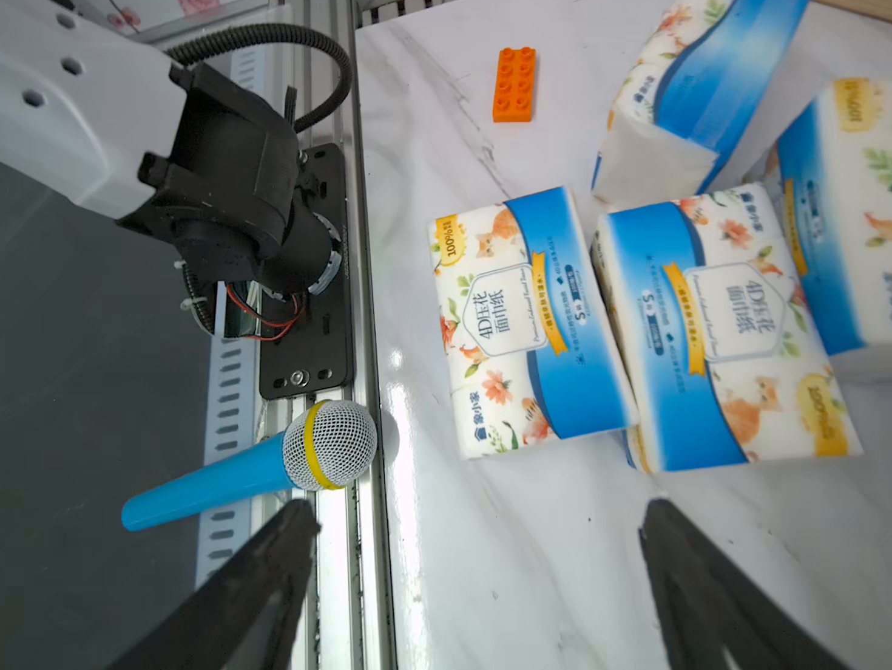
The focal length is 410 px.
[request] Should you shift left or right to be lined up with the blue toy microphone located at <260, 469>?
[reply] left
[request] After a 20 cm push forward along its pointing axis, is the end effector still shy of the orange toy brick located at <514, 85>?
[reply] yes
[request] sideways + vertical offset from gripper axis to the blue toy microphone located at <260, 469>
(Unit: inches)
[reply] Aligning the claw with the blue toy microphone located at <260, 469> in the gripper's own frame takes 5.4 in left and 4.6 in down.
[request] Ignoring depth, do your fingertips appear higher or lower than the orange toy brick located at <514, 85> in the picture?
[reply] In the picture, the fingertips appear lower than the orange toy brick located at <514, 85>.
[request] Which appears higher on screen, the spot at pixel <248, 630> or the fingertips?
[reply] In the picture, the fingertips appear higher than the spot at pixel <248, 630>.
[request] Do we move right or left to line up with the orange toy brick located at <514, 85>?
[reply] It's right for the orange toy brick located at <514, 85>.
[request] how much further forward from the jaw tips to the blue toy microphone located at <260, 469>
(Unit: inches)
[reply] Approx. 4.6 in.
